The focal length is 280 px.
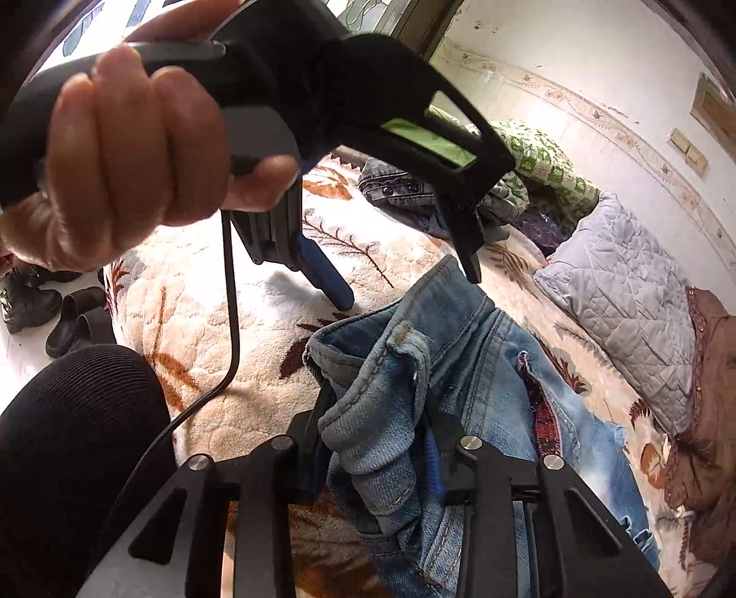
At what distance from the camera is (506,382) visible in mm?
143

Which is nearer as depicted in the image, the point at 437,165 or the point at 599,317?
the point at 437,165

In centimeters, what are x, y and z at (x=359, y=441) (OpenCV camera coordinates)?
(-0.5, 4.0, 8.4)

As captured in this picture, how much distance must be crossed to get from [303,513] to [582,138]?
44.12 inches

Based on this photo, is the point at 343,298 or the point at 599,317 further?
the point at 599,317

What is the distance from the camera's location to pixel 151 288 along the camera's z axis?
0.496ft

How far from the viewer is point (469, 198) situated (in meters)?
0.109

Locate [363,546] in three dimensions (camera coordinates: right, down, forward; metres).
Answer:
(-0.005, 0.109, 0.101)

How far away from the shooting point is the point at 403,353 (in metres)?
0.096

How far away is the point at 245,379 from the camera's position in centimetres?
13.6

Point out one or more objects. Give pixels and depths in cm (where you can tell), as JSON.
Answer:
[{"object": "cable", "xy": [234, 331]}, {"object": "jeans", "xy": [460, 368], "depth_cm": 13.6}]

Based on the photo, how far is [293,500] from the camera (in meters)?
0.066

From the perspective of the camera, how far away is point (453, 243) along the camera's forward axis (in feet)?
0.421

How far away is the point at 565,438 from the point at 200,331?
24.2cm

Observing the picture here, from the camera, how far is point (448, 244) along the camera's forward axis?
37.7cm

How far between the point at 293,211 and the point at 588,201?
2.360 ft

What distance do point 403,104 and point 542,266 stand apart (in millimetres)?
586

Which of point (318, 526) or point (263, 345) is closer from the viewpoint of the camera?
point (318, 526)
